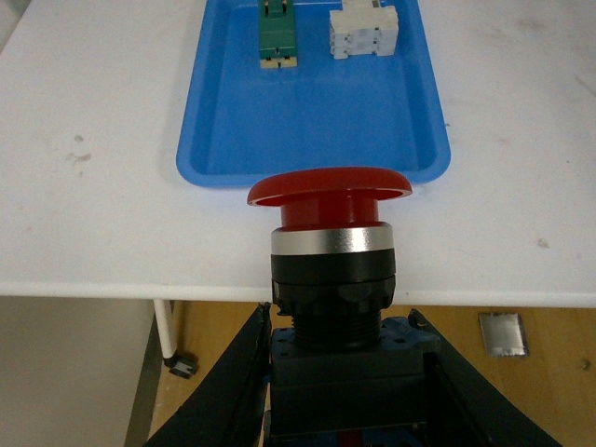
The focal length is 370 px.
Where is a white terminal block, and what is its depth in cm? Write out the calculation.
Position in the image: (363, 28)
Endpoints: (330, 29), (398, 29)
Size in pixels = 398 - 330 = 68 px
Actual size ~ 7.7 cm
Depth = focal length * actual size / size in pixels = 370 * 7.7 / 68 = 41.9 cm
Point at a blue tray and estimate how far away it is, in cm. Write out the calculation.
Position in the image: (357, 111)
Endpoints: (189, 93), (437, 93)
Size in pixels = 437 - 189 = 248 px
Actual size ~ 25.8 cm
Depth = focal length * actual size / size in pixels = 370 * 25.8 / 248 = 38.5 cm
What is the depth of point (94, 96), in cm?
45.2
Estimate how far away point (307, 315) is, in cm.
8.1
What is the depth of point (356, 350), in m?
0.079
